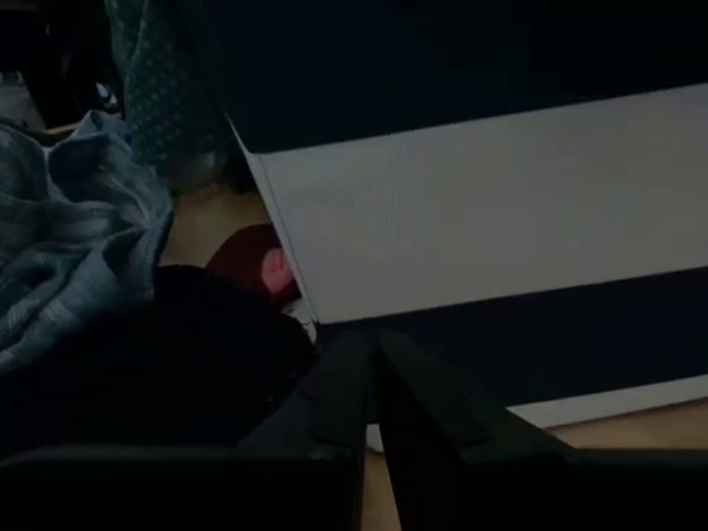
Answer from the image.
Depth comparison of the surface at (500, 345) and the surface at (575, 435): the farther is the surface at (575, 435).
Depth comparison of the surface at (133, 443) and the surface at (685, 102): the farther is the surface at (133, 443).
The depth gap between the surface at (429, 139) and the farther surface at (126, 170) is 23.4cm.
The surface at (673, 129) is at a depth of 13.4cm.
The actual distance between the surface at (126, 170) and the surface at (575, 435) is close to 34.4cm.
